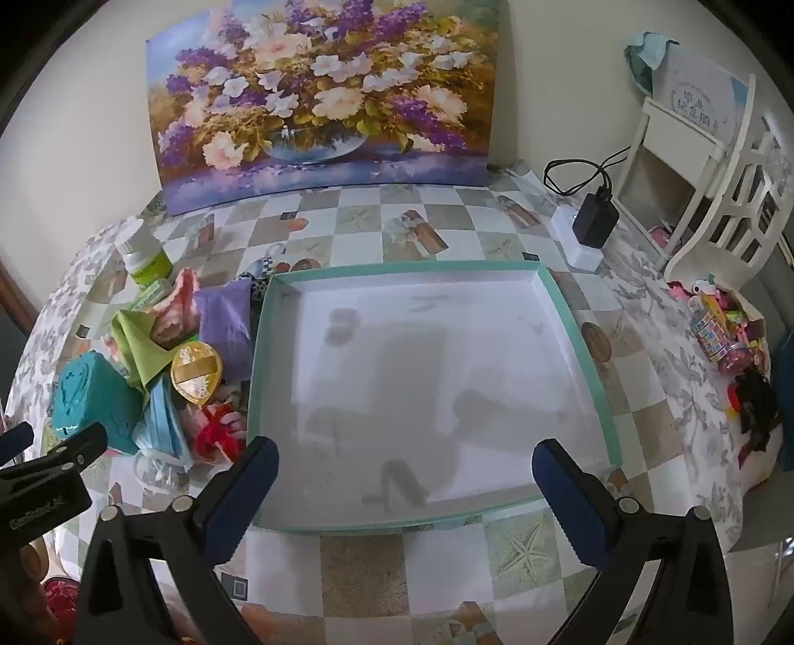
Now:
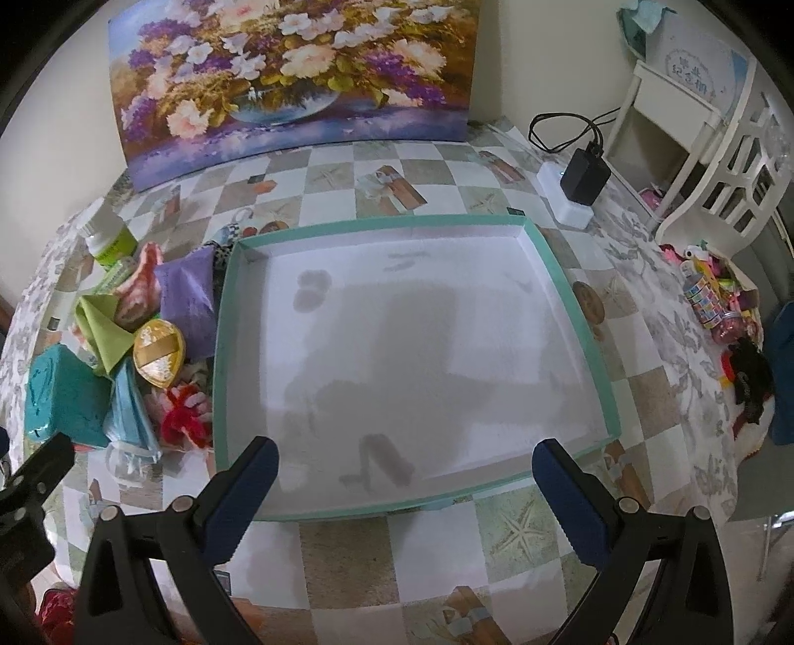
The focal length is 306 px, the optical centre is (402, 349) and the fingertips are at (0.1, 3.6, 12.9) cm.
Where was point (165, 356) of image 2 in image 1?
[202, 375]
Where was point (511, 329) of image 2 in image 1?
[522, 367]
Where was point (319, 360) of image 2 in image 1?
[346, 390]
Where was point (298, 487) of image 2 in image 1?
[321, 504]
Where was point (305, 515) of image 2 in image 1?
[323, 528]
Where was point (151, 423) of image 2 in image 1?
[184, 436]
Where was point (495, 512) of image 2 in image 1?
[502, 534]
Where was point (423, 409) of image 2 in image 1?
[439, 438]
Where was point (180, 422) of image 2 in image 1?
[215, 437]
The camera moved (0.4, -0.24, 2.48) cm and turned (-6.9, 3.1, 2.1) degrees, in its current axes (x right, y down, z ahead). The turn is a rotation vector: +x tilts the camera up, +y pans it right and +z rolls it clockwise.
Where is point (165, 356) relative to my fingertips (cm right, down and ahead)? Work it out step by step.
In image 1: (202, 375)
Lens distortion: too large to triangulate
Estimated depth ≈ 17.6 cm
Right of the camera ≈ -17.6 cm
Down from the camera ≈ 0.5 cm
Offset = (right, down, depth) − fingertips = (-17.6, 0.5, 17.6) − (0.1, 3.6, 12.9) = (-17.7, -3.1, 4.7) cm
Between the fingers? no
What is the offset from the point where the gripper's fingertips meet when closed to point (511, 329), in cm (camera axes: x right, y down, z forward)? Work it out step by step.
In image 1: (522, 367)
Lens distortion: small
With the camera's turn undone = (522, 367) rotated by (6.9, -3.1, -2.1) degrees = (503, 326)
Disparity in x = 503 − 511 = -8 px, too small to triangulate
Estimated depth ≈ 25.3 cm
Right of the camera ≈ 9.4 cm
Down from the camera ≈ -1.8 cm
Offset = (right, down, depth) − fingertips = (9.4, -1.8, 25.3) − (0.1, 3.6, 12.9) = (9.3, -5.4, 12.4) cm
Between the fingers? no
